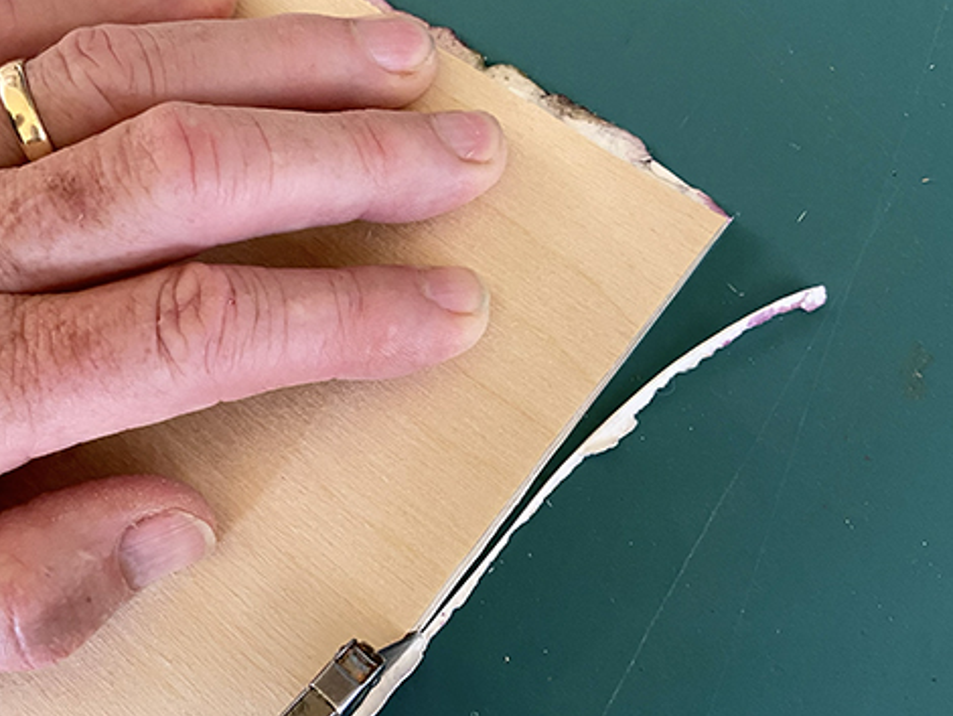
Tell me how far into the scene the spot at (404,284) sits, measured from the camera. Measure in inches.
About 7.7 inches.
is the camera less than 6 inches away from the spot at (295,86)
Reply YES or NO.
NO.
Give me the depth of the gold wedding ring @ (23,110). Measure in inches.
About 8.1 inches.
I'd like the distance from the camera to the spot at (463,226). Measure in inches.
About 8.2 inches.
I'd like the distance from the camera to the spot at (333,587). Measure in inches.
About 7.8 inches.
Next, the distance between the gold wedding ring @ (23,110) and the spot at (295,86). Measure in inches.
About 1.9 inches.
